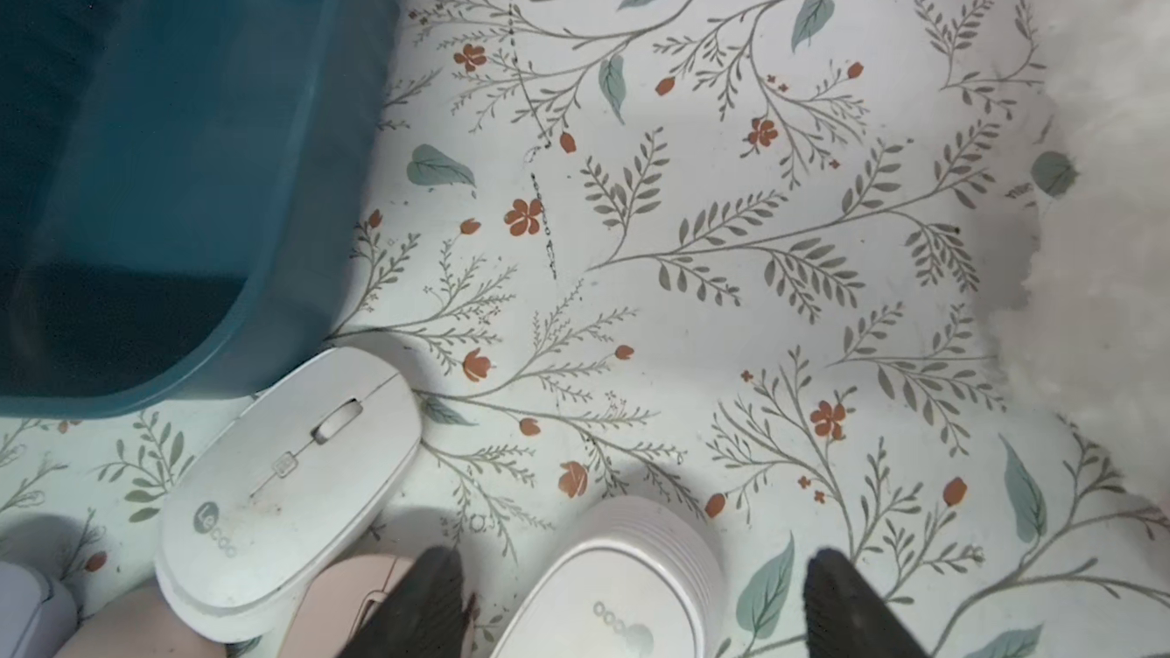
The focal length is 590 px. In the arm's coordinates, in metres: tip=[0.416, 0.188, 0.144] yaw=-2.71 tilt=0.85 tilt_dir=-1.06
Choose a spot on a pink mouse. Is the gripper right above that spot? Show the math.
Pink mouse: pixel (344, 601)
Where the gripper would land: (663, 548)
Gap right in the image ≈ -0.103 m
Gap up in the image ≈ -0.016 m
Image right, in the arm's axes = (cos(yaw), sin(yaw)) = (cos(-2.71), sin(-2.71)) = (-0.908, -0.418)
Image up, in the arm's axes = (-sin(yaw), cos(yaw)) = (0.418, -0.908)
Move = gap right × image right + gap up × image up = -0.103 × (-0.908, -0.418) + (-0.016) × (0.418, -0.908) = (0.087, 0.058) m
Target = tip + move = (0.416, 0.188) + (0.087, 0.058) = (0.503, 0.246) m
Length of the move = √(0.087² + 0.058²) = 0.105 m
Lined up (within 0.02 m)? 0.105 ≥ 0.02, so no
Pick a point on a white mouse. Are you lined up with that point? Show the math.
White mouse: pixel (589, 654)
Where the gripper would land: (663, 548)
Gap right in the image ≈ -0.022 m
Gap up in the image ≈ -0.027 m
Image right, in the arm's axes = (cos(yaw), sin(yaw)) = (cos(-2.71), sin(-2.71)) = (-0.908, -0.418)
Image up, in the arm's axes = (-sin(yaw), cos(yaw)) = (0.418, -0.908)
Move = gap right × image right + gap up × image up = -0.022 × (-0.908, -0.418) + (-0.027) × (0.418, -0.908) = (0.009, 0.034) m
Target = tip + move = (0.416, 0.188) + (0.009, 0.034) = (0.425, 0.222) m
Length of the move = √(0.009² + 0.034²) = 0.035 m
Lined up (within 0.02 m)? 0.035 ≥ 0.02, so no
